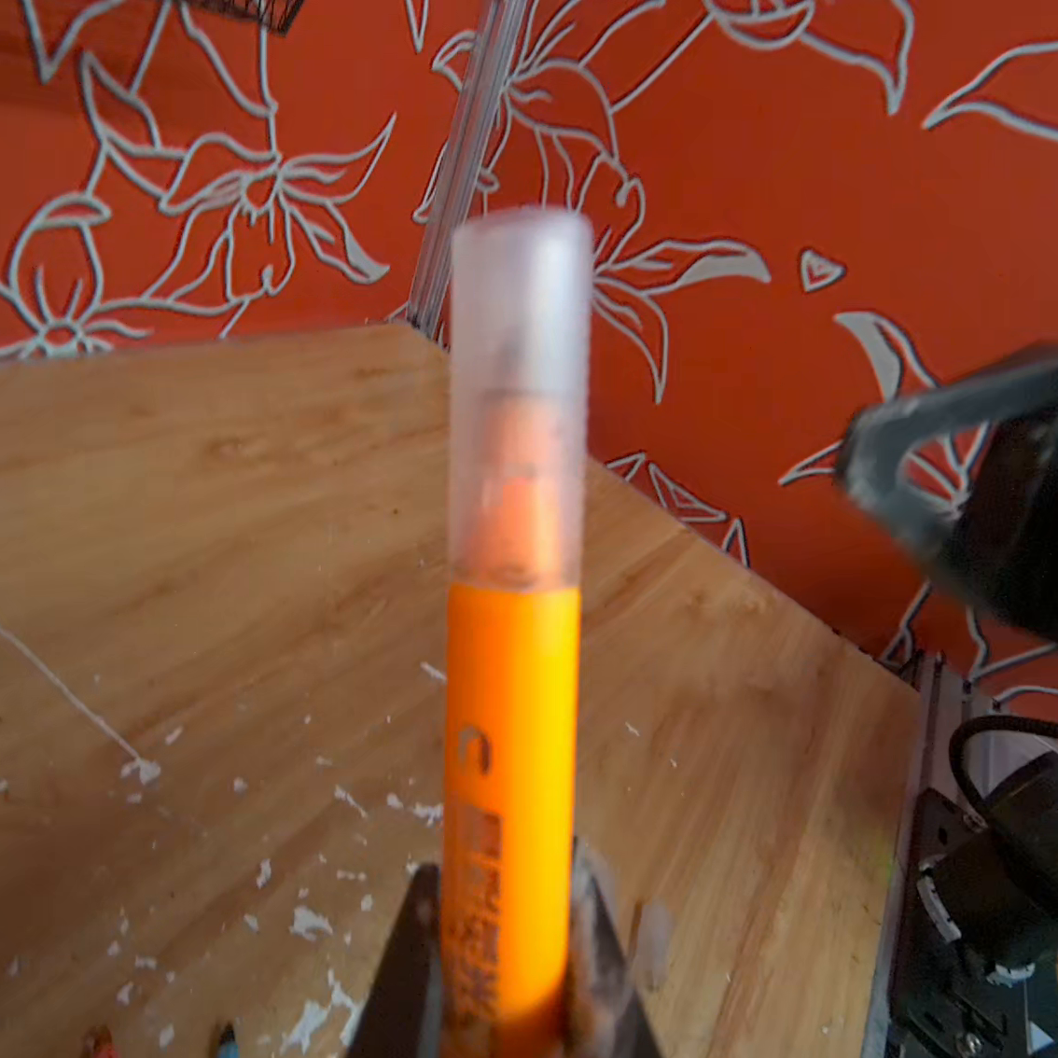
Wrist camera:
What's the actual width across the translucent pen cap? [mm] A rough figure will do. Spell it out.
Fifteen millimetres
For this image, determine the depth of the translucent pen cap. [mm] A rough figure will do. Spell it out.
Sixty-nine millimetres
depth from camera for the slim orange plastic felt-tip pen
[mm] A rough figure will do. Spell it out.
Sixty-eight millimetres
